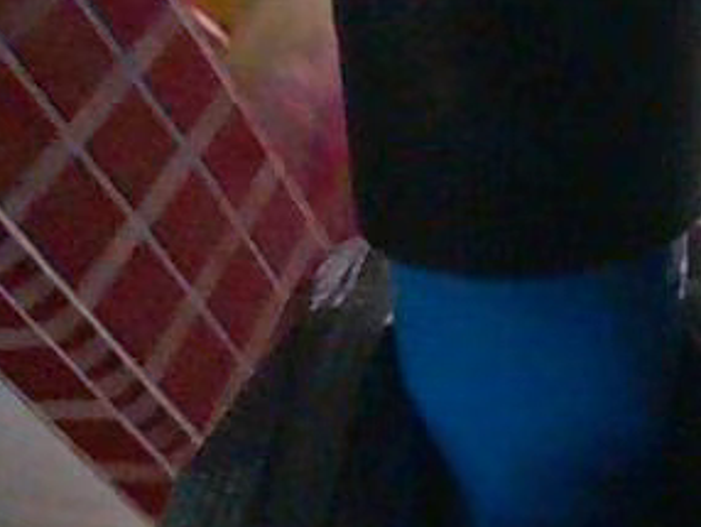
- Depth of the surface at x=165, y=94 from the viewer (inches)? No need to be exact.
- 18 inches
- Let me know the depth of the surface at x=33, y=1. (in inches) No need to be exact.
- 16 inches
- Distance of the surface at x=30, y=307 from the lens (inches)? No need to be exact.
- 16 inches
